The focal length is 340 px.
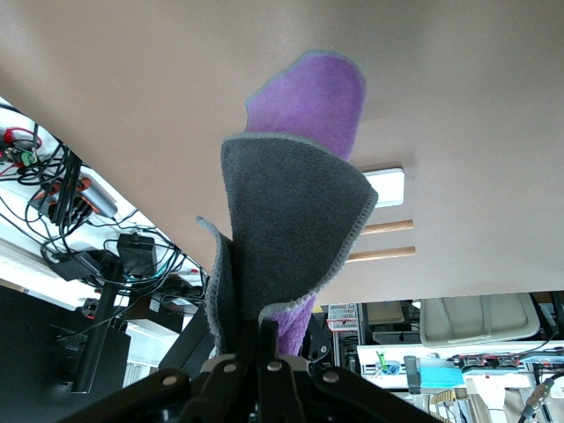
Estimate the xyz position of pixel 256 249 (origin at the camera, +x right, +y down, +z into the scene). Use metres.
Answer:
(-0.013, 0.018, 0.167)

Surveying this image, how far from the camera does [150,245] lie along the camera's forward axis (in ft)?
2.757

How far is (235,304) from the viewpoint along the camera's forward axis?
6.35 inches

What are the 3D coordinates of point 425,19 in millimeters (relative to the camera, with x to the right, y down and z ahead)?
(151, -207, 361)

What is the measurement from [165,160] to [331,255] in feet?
1.550

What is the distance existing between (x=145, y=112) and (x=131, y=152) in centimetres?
10.0

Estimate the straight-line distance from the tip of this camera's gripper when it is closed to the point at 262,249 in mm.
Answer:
42

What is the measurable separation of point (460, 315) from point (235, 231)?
1.610m

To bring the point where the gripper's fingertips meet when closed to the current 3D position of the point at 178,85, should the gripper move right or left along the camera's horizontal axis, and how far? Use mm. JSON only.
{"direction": "left", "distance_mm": 125}

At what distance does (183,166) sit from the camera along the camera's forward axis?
0.578 metres

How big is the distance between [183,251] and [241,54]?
0.581 metres

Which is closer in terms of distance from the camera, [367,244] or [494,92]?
[494,92]

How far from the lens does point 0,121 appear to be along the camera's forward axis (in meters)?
0.507

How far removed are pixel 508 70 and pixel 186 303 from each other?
3.365ft

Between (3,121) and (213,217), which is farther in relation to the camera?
(213,217)

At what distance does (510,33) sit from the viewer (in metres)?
0.371

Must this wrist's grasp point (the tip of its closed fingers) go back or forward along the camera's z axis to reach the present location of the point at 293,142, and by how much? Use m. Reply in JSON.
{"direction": "forward", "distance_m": 0.019}

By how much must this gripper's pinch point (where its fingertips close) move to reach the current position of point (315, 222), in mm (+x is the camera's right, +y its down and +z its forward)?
(26, -55, 1)

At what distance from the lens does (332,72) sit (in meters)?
0.213

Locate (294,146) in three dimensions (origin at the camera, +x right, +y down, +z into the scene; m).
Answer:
(0.006, -0.035, 0.182)

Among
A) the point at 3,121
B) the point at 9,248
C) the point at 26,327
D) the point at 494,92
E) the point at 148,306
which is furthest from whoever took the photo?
the point at 148,306

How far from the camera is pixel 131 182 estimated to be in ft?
2.025

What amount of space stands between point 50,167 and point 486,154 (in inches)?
28.69

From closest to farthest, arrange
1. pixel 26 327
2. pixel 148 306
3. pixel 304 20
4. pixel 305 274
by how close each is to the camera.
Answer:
pixel 305 274 → pixel 304 20 → pixel 26 327 → pixel 148 306

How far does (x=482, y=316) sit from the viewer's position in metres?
1.444

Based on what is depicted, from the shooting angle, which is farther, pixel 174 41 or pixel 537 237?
pixel 537 237

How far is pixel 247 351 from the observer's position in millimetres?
130
